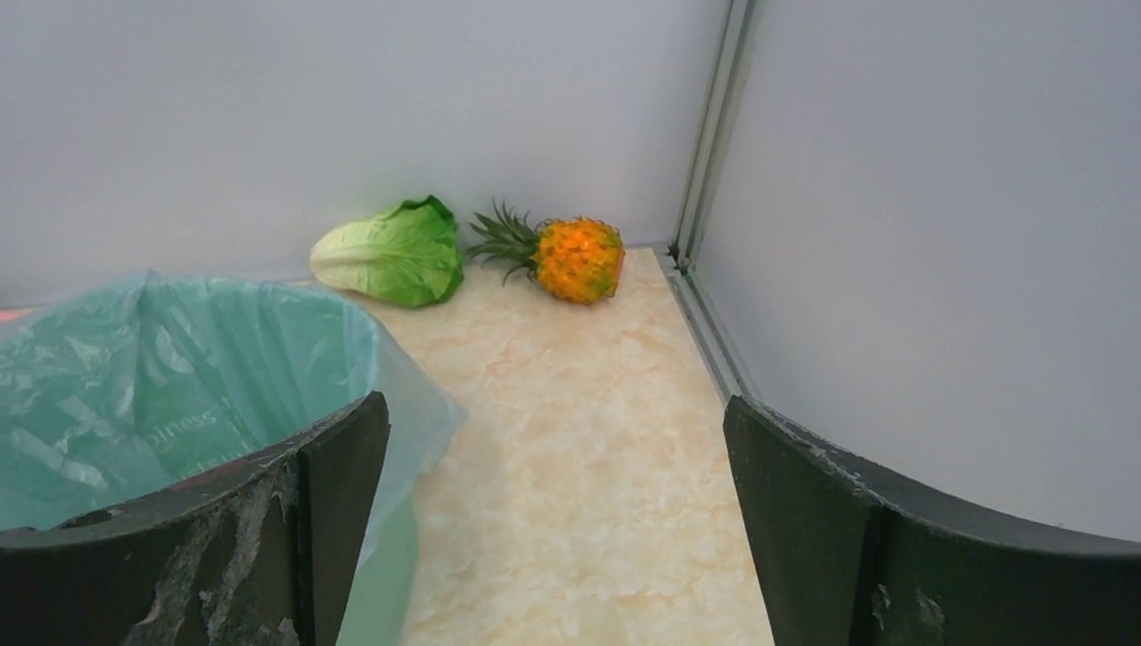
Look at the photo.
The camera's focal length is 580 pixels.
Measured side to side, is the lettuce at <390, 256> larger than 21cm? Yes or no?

no

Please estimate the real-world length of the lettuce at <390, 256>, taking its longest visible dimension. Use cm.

17.1cm

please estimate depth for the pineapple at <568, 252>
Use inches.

26.3in

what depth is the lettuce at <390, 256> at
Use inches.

26.4in

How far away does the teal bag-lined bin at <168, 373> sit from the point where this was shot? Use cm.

37.4cm

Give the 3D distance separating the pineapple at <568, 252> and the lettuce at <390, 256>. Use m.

0.205m

